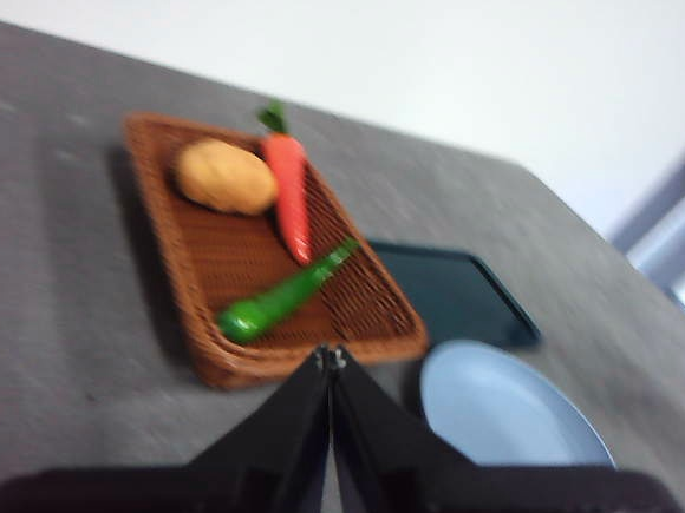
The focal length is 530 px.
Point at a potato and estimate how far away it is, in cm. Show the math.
Position in the image: (224, 176)
Edge pixels: (174, 159), (275, 197)
Span in the image = √((275 - 174)² + (197 - 159)²) = 108 px
Real span ≈ 9.6 cm
Depth = focal length × real span / span in the image = 530 × 9.6 / 108 = 47.1 cm
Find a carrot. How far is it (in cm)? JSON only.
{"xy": [288, 184], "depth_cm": 51.4}
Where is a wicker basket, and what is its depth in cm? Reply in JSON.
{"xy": [204, 327], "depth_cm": 32.1}
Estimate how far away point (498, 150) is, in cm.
114.0
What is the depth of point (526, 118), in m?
1.100
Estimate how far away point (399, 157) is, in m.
0.888
